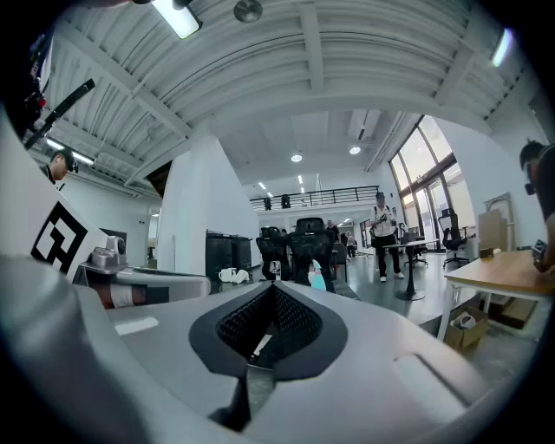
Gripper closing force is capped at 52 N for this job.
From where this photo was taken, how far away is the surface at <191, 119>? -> 1.40 m
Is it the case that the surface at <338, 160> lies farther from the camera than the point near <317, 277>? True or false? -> true
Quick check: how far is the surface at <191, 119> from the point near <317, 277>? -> 2.39 m
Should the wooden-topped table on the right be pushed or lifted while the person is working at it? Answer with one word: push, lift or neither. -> Neither
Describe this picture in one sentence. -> A fisheye view from a gripper shows its dark textured jaws in front of a bright, high-ceilinged workspace with tables, office chairs and several people.
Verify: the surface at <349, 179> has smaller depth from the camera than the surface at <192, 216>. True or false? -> false
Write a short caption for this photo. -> A gripper's-eye view of people at work in a spacious white workshop.
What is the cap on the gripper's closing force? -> The closing force is capped at 52 N.
